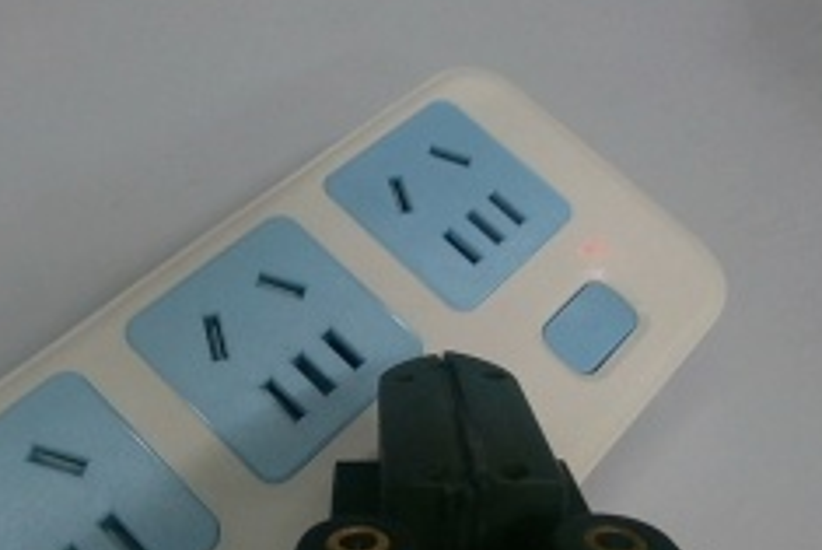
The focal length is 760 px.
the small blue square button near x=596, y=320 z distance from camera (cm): 12.9
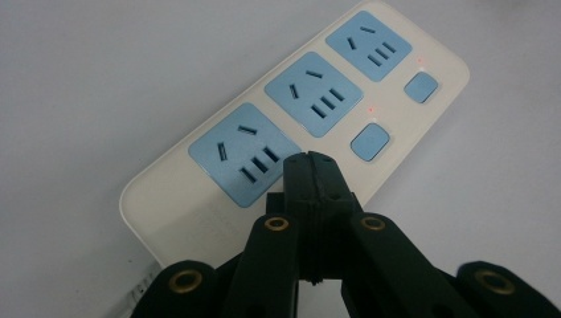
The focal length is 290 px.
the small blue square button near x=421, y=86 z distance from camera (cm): 13.7
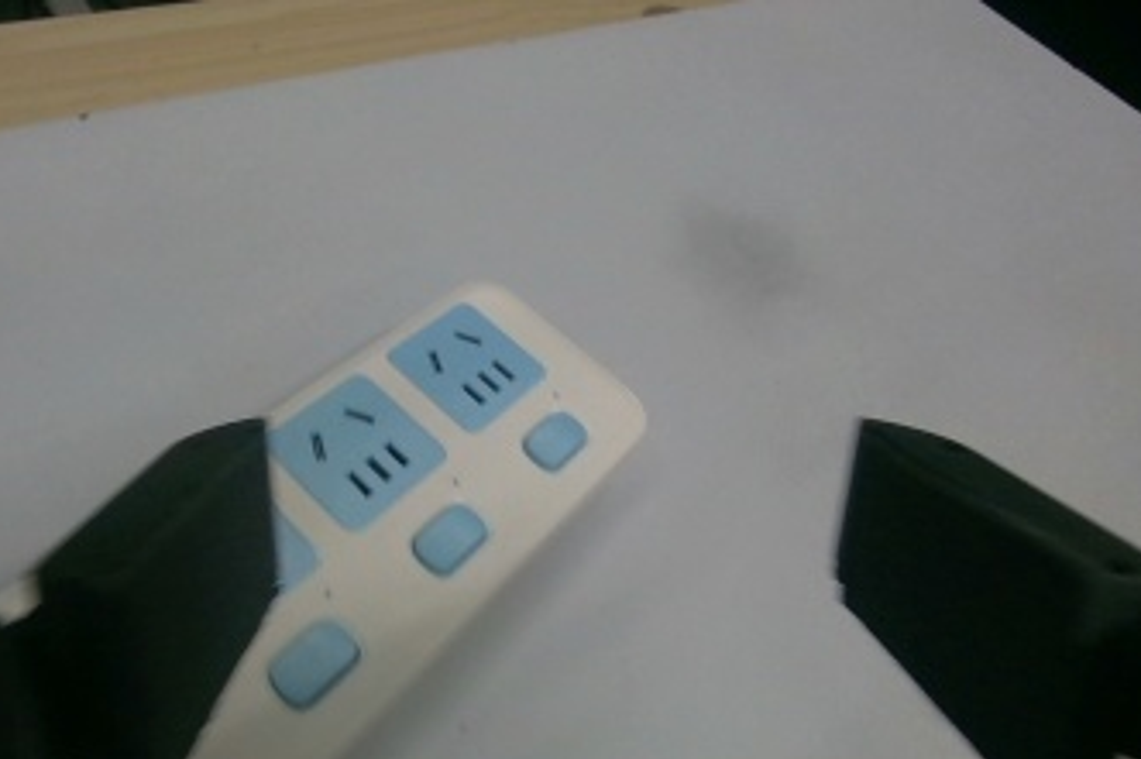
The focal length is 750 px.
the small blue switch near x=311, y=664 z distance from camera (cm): 15.6
